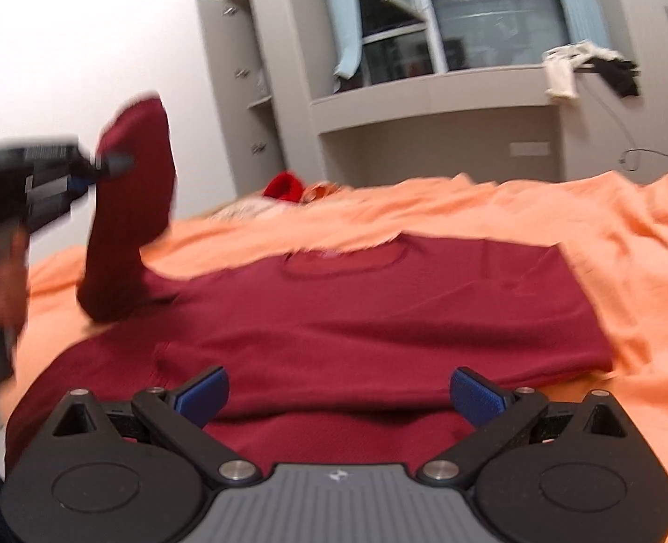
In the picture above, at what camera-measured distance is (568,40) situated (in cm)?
156.6

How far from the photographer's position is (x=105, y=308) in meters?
0.37

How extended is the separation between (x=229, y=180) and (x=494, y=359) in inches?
86.16

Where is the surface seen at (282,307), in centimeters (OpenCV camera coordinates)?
(-5.2, 3.5, 34.5)

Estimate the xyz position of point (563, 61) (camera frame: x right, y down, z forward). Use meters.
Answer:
(1.040, -0.982, 1.123)

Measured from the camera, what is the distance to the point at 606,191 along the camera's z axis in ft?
1.35

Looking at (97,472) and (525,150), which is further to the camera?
(525,150)

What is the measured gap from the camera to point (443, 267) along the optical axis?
0.35 m

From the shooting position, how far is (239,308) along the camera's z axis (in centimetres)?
36.2

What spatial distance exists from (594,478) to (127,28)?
7.644 feet

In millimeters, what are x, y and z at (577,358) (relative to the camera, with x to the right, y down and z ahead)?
(151, 52, 174)

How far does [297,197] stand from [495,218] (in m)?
1.05

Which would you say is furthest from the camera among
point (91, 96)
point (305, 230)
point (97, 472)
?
point (91, 96)

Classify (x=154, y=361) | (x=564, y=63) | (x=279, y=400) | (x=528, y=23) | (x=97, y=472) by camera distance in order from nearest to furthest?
(x=97, y=472) → (x=279, y=400) → (x=154, y=361) → (x=564, y=63) → (x=528, y=23)

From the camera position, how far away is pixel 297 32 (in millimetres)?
1764

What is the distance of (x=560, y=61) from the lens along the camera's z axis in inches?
44.57

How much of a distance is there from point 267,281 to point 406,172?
6.869 feet

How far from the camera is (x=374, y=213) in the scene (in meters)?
0.63

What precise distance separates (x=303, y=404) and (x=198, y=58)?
7.655ft

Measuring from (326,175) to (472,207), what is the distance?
162.9 centimetres

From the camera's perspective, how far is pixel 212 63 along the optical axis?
1903 mm

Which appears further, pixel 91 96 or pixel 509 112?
pixel 509 112

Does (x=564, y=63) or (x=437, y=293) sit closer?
(x=437, y=293)
